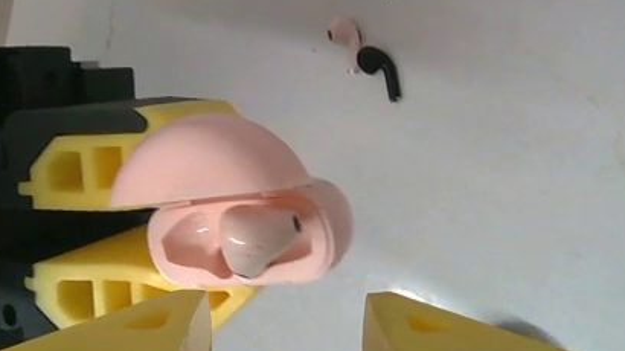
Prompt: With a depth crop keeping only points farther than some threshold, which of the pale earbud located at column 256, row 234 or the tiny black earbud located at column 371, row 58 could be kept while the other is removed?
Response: the tiny black earbud

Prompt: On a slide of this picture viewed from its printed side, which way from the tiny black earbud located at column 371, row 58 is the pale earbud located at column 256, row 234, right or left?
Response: left

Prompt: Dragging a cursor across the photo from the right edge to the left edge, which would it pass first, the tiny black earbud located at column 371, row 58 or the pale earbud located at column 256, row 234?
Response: the tiny black earbud

